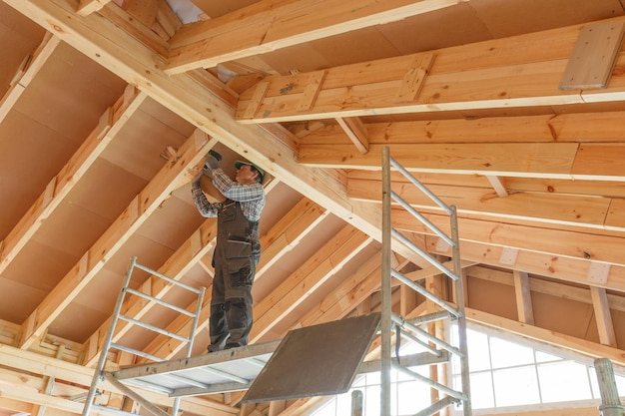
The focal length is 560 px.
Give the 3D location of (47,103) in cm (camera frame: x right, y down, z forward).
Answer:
(-176, -69, 373)

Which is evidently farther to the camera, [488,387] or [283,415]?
[283,415]

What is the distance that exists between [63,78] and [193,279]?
2.18 m

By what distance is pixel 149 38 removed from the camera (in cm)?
325

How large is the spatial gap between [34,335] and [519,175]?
407cm

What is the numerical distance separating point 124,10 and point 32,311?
2999 millimetres

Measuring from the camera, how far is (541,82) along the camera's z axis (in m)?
2.43

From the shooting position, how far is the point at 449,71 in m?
2.77

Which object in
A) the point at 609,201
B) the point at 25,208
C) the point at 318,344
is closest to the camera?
the point at 318,344

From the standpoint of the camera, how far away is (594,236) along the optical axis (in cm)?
390

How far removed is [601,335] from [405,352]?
1983mm

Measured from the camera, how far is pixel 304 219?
15.4ft

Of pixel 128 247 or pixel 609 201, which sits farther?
pixel 128 247

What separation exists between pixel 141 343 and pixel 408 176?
4053 millimetres

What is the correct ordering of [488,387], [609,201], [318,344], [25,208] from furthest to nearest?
[488,387] > [25,208] > [609,201] > [318,344]

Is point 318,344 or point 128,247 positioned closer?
point 318,344

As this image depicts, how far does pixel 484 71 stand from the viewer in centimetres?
264

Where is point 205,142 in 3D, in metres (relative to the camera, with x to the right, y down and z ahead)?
(-0.72, -0.44, 3.79)

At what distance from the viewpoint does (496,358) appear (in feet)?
17.0

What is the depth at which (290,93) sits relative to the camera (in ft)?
11.3

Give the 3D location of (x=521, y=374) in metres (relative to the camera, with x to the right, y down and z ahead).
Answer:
(1.84, 1.47, 4.96)

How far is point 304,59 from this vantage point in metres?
3.40

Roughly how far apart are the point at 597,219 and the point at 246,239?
7.07ft
